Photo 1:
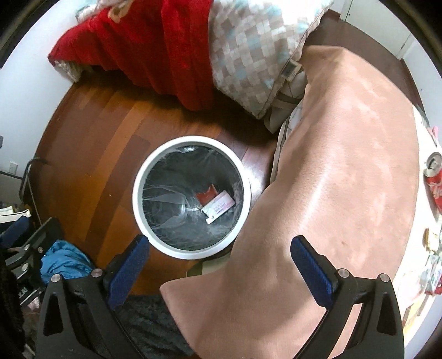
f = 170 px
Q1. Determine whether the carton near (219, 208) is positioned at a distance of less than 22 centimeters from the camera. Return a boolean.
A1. false

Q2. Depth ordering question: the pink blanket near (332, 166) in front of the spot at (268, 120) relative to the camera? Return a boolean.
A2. true

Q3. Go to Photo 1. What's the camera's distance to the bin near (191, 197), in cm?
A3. 58.2 centimeters

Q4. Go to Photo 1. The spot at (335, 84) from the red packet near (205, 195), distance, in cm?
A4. 48.4 centimeters

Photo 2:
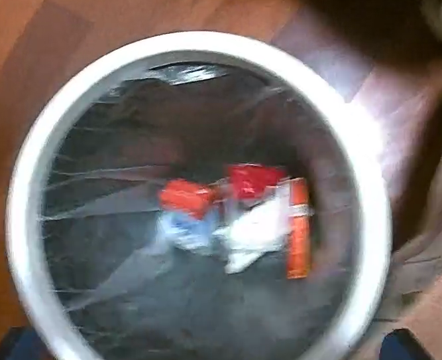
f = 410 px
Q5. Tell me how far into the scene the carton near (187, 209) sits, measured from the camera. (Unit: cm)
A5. 44.3 centimeters

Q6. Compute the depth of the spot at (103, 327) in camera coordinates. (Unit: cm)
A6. 29.5 centimeters

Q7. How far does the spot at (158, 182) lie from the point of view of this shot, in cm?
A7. 43.6 centimeters

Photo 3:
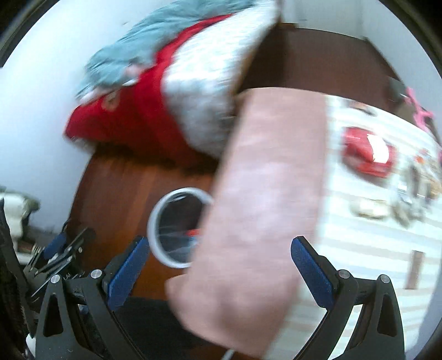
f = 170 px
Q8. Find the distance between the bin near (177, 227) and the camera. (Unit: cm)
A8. 64.3 centimeters

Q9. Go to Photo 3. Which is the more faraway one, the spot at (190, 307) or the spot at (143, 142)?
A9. the spot at (143, 142)

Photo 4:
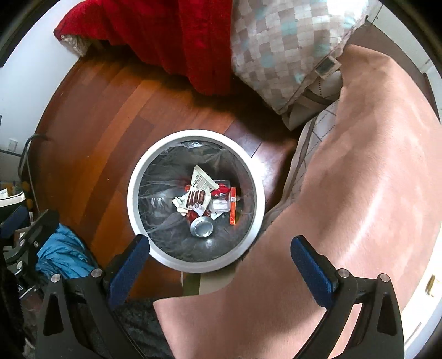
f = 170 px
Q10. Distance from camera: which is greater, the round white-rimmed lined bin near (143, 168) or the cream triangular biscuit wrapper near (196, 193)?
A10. the cream triangular biscuit wrapper

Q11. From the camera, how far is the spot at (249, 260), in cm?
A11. 21.0 centimeters

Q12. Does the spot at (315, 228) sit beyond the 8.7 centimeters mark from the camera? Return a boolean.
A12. true

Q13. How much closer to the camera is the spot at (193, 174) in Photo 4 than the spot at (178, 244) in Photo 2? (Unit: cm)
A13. 8.3 centimeters

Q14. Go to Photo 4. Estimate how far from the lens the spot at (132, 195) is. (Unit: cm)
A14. 29.7 centimeters

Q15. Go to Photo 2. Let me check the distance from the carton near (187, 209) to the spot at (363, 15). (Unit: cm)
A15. 34.2 centimeters

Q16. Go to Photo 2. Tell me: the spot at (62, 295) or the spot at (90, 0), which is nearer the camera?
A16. the spot at (62, 295)

